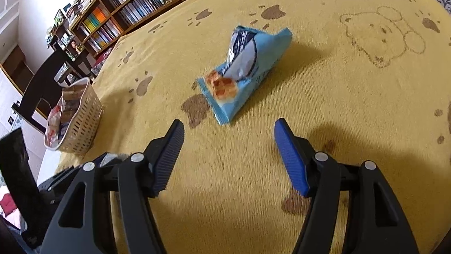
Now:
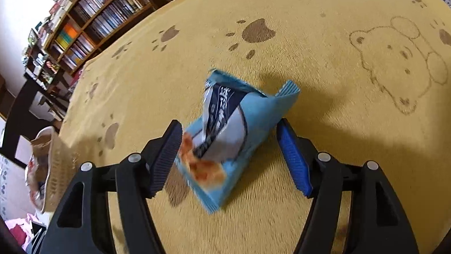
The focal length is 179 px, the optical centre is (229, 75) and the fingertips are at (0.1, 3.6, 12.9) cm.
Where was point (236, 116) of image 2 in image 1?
[250, 44]
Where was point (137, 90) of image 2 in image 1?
[173, 52]
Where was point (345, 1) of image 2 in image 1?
out of view
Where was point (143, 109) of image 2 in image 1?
[177, 65]
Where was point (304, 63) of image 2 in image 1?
[303, 32]
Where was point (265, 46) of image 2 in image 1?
[277, 21]
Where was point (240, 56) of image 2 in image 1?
[258, 27]
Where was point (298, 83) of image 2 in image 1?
[297, 42]
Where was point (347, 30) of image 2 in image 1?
[339, 13]
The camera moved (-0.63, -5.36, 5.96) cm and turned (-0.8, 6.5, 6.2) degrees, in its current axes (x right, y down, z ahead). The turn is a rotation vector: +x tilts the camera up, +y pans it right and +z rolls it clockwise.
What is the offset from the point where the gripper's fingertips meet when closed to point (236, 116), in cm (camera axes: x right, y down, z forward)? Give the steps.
Match in image 1: (250, 44)
Lens distortion: small
Without the rotation = (250, 44) rotated by (0.8, -6.5, -6.2) degrees = (226, 41)
Parallax in y = 41 - 116 = -75 px
Pixels from centre = 41 - 75 = -34 px
Depth = (focal length * move down - pixels from centre * move ahead) / parallax = (179 * (-5.36) - (-34) * 5.96) / (-75) = (-959.44 - (-202.64)) / (-75) = -756.8 / (-75) = 10.1 cm
Right of the camera = (x - centre x) * depth / focal length = (236 - 229) * 10.1 / 179 = 0.4 cm
Down from the camera = (y - centre y) * depth / focal length = (116 - 75) * 10.1 / 179 = 2.3 cm
From the fingertips = (right, down, depth) - fingertips = (0.4, 2.3, 10.1) - (0.1, 3.6, 12.9) = (0.3, -1.3, -2.8) cm
Between the fingers? no
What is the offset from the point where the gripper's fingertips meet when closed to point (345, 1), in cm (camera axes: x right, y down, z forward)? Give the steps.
Match in image 1: out of view, so can't triangulate
Depth ~ 17.2 cm
Right of the camera ~ 14.2 cm
Down from the camera ~ -9.0 cm
From the fingertips = (right, down, depth) - fingertips = (14.2, -9.0, 17.2) - (0.1, 3.6, 12.9) = (14.1, -12.6, 4.3) cm
Between the fingers? no
